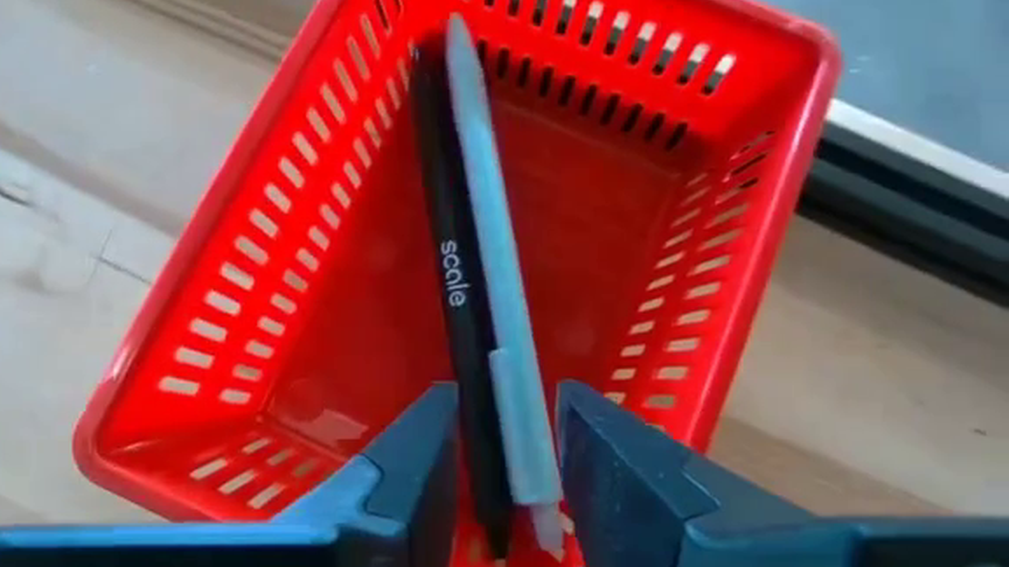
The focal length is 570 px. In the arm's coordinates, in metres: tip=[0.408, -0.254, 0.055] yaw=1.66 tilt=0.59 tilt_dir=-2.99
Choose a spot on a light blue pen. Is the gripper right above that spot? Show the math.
Light blue pen: at (499, 291)
Where the gripper would land: (509, 409)
Offset right in the picture ≈ -0.002 m
Offset up in the picture ≈ 0.029 m
Picture right, in the arm's axes = (cos(yaw), sin(yaw)) = (cos(1.66), sin(1.66)) = (-0.089, 0.996)
Picture up, in the arm's axes = (-sin(yaw), cos(yaw)) = (-0.996, -0.089)
Move = offset right × picture right + offset up × picture up = -0.002 × (-0.089, 0.996) + 0.029 × (-0.996, -0.089) = (-0.029, -0.005) m
Goal = tip + move = (0.408, -0.254) + (-0.029, -0.005) = (0.379, -0.259) m
Distance to move = √((-0.029)² + (-0.005)²) = 0.029 m
Lined up (within 0.02 m)? 0.029 ≥ 0.02, so no
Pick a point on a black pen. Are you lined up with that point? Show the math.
Black pen: at (448, 291)
Where the gripper would land: (509, 409)
Offset right in the picture ≈ -0.015 m
Offset up in the picture ≈ 0.031 m
Picture right, in the arm's axes = (cos(yaw), sin(yaw)) = (cos(1.66), sin(1.66)) = (-0.089, 0.996)
Picture up, in the arm's axes = (-sin(yaw), cos(yaw)) = (-0.996, -0.089)
Move = offset right × picture right + offset up × picture up = -0.015 × (-0.089, 0.996) + 0.031 × (-0.996, -0.089) = (-0.030, -0.018) m
Goal = tip + move = (0.408, -0.254) + (-0.030, -0.018) = (0.378, -0.272) m
Distance to move = √((-0.030)² + (-0.018)²) = 0.035 m
Lined up (within 0.02 m)? 0.035 ≥ 0.02, so no
